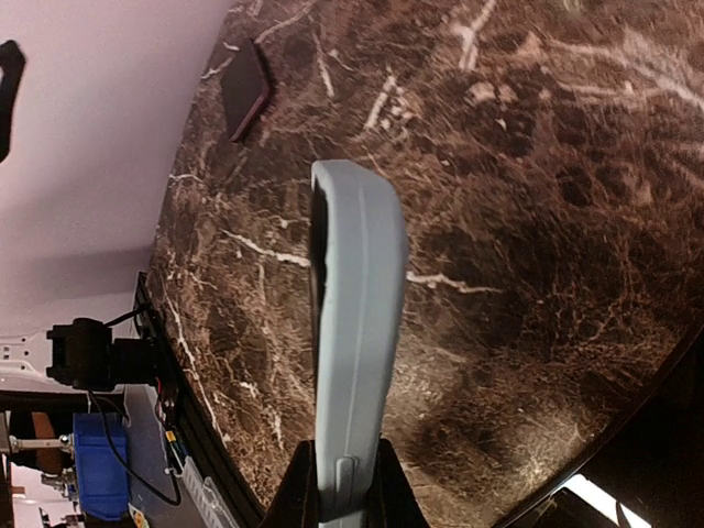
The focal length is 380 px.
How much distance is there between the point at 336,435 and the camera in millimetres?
63

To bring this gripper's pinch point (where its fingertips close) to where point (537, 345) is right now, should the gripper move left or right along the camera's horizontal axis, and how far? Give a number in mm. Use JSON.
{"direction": "right", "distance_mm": 79}

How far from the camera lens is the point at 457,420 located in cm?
15.9

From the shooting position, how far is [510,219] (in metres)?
0.15

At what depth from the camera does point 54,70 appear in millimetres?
400

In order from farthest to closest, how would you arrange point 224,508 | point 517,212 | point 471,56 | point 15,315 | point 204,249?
point 15,315
point 204,249
point 224,508
point 471,56
point 517,212

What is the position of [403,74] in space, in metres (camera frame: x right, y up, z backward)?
(0.037, 0.115, -0.207)

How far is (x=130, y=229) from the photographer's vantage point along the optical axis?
0.57 meters

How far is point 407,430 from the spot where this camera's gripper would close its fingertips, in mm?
96

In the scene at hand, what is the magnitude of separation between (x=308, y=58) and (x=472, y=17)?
0.16 m

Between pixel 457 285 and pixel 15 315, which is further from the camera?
pixel 15 315

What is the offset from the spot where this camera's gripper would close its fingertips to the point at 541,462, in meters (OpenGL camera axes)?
(0.082, -0.029, -0.032)

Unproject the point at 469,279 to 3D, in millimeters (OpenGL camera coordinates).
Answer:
(58, -7, -164)

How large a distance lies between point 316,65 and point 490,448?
289 millimetres

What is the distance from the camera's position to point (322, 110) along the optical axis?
261 mm

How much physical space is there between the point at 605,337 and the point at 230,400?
296mm

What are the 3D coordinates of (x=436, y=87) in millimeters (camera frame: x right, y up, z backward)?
(52, 98, -188)

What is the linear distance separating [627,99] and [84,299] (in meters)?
0.73

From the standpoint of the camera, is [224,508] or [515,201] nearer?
[515,201]

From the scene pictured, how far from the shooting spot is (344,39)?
0.25 metres

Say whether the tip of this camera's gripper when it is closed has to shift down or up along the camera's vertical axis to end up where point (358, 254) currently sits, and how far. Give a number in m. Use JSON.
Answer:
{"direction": "up", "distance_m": 0.053}

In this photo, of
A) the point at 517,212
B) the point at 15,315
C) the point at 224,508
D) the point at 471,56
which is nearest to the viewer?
the point at 517,212

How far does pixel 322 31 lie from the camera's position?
10.92 inches

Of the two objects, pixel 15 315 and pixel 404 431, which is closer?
pixel 404 431

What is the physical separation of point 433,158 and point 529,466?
0.15 meters

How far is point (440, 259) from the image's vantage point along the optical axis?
0.18 meters

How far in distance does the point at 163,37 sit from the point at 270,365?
0.54 metres
